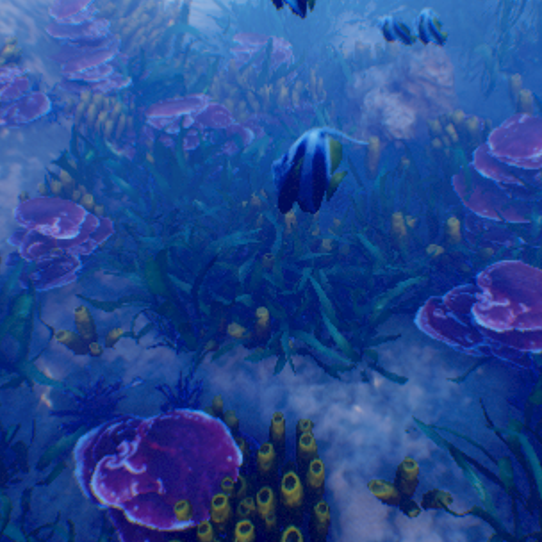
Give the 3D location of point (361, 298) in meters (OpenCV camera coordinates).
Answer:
(0.99, 0.30, 6.19)

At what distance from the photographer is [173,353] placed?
20.2ft

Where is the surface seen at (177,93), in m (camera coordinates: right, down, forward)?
(-1.62, -3.10, 9.96)

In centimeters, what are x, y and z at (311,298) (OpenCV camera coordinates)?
(44, 29, 606)

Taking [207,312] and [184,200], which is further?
[184,200]

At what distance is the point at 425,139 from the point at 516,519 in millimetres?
5863

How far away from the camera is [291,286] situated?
6.69 metres

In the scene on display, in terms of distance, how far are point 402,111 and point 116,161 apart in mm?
4245

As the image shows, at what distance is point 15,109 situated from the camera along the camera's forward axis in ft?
24.8

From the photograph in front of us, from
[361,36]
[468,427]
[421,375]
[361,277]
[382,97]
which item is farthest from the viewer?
[361,36]

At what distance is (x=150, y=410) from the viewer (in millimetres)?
5620

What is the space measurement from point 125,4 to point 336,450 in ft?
28.3

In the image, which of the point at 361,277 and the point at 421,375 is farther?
the point at 361,277

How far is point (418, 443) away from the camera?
17.1 ft

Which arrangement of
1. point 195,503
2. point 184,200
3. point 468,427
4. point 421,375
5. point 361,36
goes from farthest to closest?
point 361,36 > point 184,200 > point 421,375 > point 468,427 > point 195,503

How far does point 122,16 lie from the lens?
998 cm

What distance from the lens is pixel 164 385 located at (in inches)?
219

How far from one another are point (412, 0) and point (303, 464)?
411 inches

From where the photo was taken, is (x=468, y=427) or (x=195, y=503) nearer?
(x=195, y=503)

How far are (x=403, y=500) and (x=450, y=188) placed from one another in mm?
4109

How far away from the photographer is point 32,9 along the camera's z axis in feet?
28.8

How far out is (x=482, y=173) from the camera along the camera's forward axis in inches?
267

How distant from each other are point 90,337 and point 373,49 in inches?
356
